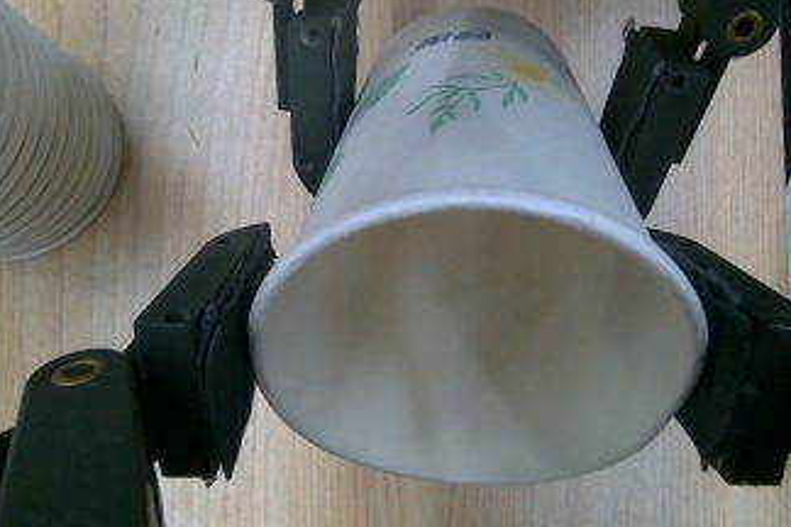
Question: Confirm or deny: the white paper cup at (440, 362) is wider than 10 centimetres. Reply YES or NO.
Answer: NO

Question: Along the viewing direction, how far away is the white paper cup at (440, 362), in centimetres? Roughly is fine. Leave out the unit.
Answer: 9

